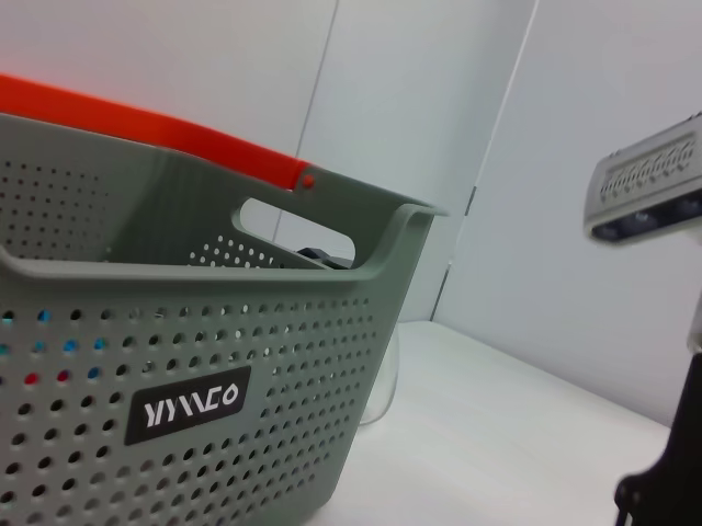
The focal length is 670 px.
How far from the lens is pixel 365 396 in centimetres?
38.8

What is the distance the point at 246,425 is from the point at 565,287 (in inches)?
27.24

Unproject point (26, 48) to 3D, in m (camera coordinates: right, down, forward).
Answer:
(-0.201, -0.139, 0.428)

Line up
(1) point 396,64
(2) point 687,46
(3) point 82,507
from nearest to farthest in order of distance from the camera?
(3) point 82,507, (1) point 396,64, (2) point 687,46

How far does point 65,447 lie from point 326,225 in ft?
0.86

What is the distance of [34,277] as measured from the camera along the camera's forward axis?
0.611ft

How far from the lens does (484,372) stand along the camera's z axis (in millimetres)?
812

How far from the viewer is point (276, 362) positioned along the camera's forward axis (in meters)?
0.29

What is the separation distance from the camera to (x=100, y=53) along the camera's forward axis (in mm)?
465

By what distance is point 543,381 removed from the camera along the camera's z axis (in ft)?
2.77

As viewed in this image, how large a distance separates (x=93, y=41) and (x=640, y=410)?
0.75 m

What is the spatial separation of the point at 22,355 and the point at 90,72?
0.32 metres

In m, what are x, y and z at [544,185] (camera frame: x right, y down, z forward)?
(0.271, -0.111, 0.909)

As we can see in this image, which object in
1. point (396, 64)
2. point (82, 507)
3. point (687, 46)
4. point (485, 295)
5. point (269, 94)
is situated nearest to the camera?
point (82, 507)

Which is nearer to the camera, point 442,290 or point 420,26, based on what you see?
point 420,26

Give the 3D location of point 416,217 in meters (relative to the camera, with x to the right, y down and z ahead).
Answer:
(0.038, -0.026, 0.349)

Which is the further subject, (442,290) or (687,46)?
(442,290)

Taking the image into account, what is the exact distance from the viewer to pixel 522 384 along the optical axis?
806 mm

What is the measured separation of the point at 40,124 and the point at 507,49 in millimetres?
647

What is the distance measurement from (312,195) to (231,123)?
151mm

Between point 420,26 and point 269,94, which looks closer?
point 269,94

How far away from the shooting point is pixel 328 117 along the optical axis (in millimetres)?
665

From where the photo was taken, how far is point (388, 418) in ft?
1.91
